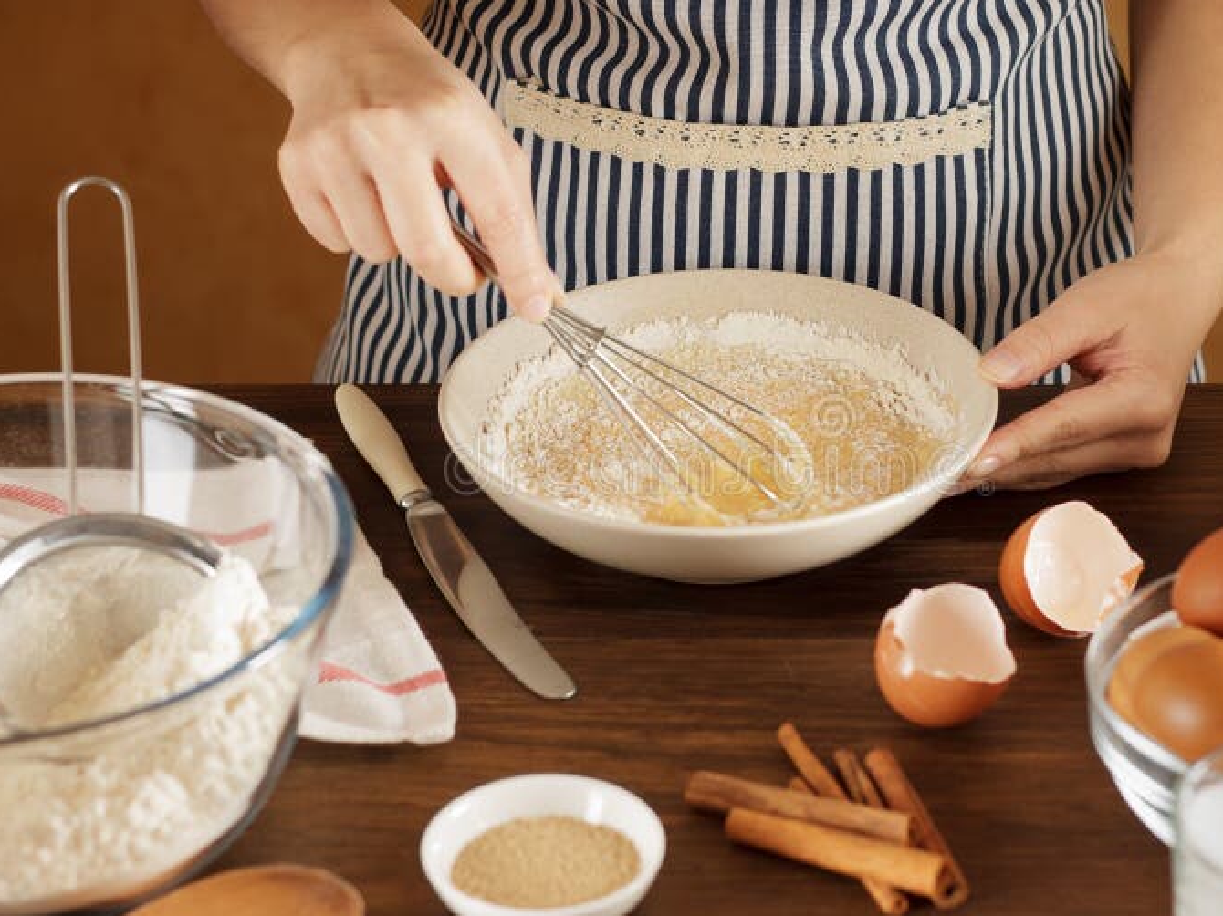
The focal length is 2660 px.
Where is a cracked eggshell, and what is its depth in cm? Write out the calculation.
Location: (942, 655)
Endpoints: (909, 719), (977, 588)
Span in the image = √((977 - 909)² + (719 - 588)²) = 148 px
Actual span ≈ 5.4 cm
Depth = focal length × actual span / span in the image = 2660 × 5.4 / 148 = 97.1 cm
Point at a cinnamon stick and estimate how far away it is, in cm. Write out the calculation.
Location: (796, 805)
Endpoints: (687, 785), (911, 829)
Span in the image = √((911 - 687)² + (829 - 785)²) = 228 px
Actual span ≈ 7.8 cm
Depth = focal length × actual span / span in the image = 2660 × 7.8 / 228 = 91.0 cm
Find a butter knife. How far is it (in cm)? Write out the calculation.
Location: (451, 551)
Endpoints: (338, 391), (550, 697)
Span in the image = √((550 - 338)² + (697 - 391)²) = 372 px
Actual span ≈ 14.7 cm
Depth = focal length × actual span / span in the image = 2660 × 14.7 / 372 = 105.1 cm
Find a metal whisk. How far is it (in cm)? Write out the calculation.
Location: (670, 400)
Endpoints: (451, 221), (802, 491)
Span in the image = √((802 - 451)² + (491 - 221)²) = 443 px
Actual span ≈ 18.8 cm
Depth = focal length × actual span / span in the image = 2660 × 18.8 / 443 = 112.9 cm
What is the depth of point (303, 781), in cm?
93.8
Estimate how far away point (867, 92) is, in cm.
125.5
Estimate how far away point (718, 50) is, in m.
1.241
